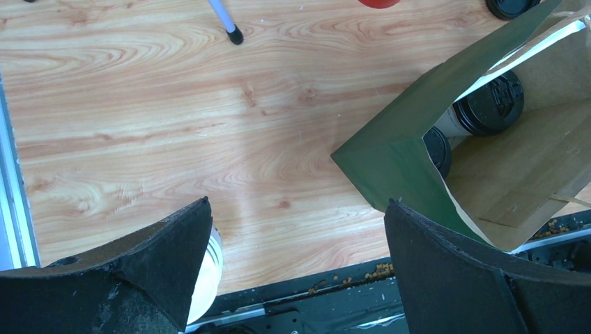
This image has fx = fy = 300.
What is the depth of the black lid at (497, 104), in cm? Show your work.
True size ≈ 8.0 cm
Edges: (463, 126), (522, 90)
Size in pixels = √((522 - 463)² + (126 - 90)²) = 69 px
Distance from the camera = focal length · true size / size in pixels = 300 · 8.0 / 69 = 34.8 cm
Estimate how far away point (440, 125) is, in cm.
39.2
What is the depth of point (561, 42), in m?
0.29
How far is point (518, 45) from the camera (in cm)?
21.4
